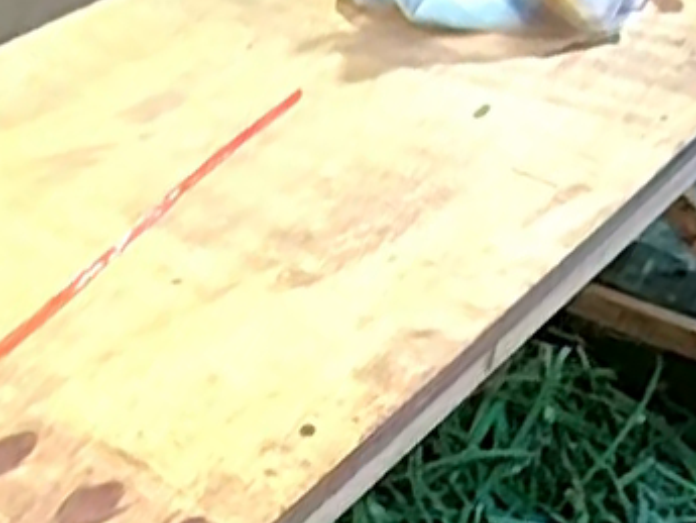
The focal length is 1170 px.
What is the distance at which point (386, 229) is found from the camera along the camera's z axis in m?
0.567

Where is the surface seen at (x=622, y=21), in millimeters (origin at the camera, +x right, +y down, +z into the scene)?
(170, -149, 724)

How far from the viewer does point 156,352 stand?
0.499m

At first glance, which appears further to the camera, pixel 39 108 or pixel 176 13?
pixel 176 13

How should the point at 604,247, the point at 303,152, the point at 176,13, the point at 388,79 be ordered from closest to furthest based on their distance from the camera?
the point at 604,247 < the point at 303,152 < the point at 388,79 < the point at 176,13

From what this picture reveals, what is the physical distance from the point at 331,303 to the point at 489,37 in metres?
0.269

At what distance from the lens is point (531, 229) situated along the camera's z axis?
557mm

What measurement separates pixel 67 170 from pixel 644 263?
2.387 feet

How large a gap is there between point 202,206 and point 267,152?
5.9cm

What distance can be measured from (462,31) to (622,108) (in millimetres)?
141

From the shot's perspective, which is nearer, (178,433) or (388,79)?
(178,433)

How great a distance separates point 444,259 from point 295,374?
3.99 inches

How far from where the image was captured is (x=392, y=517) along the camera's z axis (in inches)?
38.82

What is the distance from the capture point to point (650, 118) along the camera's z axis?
0.624 m

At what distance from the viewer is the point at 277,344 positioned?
500 mm

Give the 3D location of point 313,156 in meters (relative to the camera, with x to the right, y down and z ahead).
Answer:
(-0.018, -0.056, 0.627)

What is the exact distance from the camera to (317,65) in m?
0.727

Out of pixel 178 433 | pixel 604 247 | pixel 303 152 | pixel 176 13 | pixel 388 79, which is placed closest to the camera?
pixel 178 433

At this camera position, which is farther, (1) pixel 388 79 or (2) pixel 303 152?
(1) pixel 388 79

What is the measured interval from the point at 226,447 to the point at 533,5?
0.388 metres

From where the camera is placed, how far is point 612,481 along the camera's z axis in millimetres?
1081

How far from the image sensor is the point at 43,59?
77.1 centimetres

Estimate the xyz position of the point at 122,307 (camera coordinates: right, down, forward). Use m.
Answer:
(-0.102, 0.021, 0.528)
